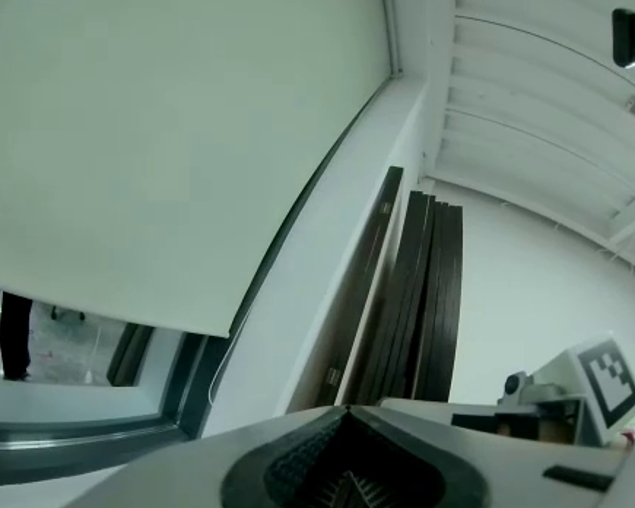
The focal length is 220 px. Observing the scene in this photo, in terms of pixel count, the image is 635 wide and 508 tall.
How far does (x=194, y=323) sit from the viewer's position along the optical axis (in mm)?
590

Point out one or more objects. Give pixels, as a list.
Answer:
- blind (136, 111)

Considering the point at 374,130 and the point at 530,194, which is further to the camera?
the point at 530,194

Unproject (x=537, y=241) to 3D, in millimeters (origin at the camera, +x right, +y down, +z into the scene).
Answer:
(1928, -207, 1420)

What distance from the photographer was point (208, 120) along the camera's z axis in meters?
0.461

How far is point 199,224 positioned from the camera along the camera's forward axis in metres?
0.534

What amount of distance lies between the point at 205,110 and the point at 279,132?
27.2cm

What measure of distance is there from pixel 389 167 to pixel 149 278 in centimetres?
95.5

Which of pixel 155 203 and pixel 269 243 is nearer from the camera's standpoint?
pixel 155 203

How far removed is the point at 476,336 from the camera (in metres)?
1.283

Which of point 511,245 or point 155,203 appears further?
point 511,245

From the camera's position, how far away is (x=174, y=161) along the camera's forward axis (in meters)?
0.425

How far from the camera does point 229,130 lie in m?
0.523

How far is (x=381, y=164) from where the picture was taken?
2.945 ft

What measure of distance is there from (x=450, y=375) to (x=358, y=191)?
0.788 metres

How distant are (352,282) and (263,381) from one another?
47.3cm

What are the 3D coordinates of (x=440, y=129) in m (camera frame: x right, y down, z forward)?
(0.952, -1.057, 1.560)

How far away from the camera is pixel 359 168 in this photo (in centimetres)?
92.1
